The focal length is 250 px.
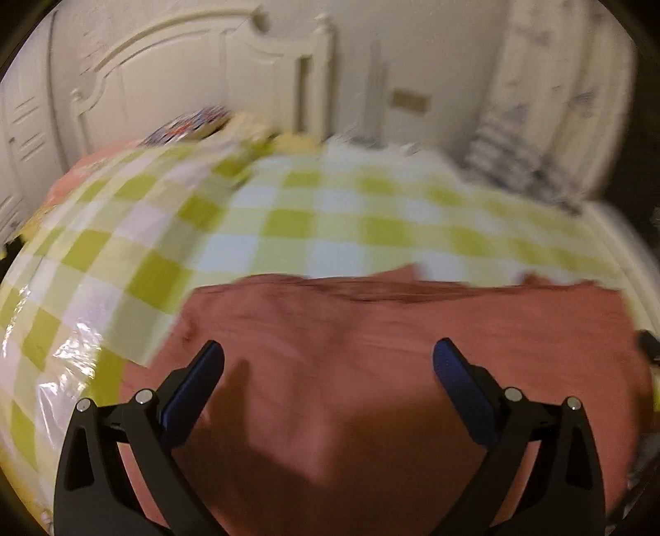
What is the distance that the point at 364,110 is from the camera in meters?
0.95

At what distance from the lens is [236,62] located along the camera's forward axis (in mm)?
754

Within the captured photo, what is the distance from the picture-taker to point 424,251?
0.28m

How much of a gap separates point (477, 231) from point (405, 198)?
11.7 cm

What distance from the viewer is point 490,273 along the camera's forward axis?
26.0 centimetres

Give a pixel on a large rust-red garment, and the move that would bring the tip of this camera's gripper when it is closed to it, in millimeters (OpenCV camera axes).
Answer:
(371, 330), offset (27, 2, 23)

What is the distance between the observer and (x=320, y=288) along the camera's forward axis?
0.17 metres

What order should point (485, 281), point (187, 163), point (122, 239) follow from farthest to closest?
point (187, 163)
point (485, 281)
point (122, 239)

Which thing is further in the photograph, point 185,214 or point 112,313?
point 185,214

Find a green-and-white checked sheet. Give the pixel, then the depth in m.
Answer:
(288, 215), 0.307 m

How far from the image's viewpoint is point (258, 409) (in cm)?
10.4

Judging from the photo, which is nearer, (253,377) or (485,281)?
(253,377)

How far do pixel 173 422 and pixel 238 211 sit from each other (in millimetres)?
286

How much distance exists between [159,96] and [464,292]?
1438 mm

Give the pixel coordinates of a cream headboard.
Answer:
(173,78)

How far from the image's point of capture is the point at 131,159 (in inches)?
12.24

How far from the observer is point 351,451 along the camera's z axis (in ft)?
0.31

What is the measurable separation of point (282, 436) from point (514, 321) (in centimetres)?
17.9

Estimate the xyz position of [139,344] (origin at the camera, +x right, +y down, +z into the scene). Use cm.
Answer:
(-16.6, 6.4, 17.0)

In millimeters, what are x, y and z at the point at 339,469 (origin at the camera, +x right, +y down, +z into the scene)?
(5, 89, 89)
